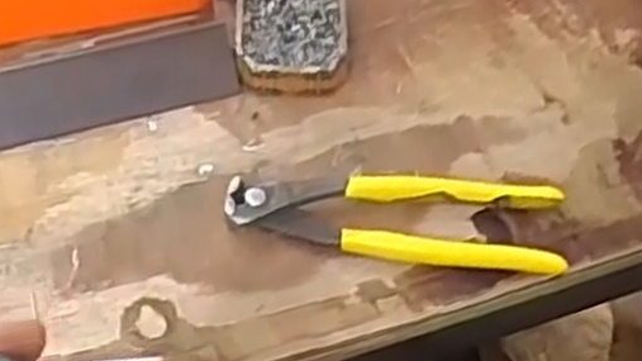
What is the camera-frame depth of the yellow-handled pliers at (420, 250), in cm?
46.0
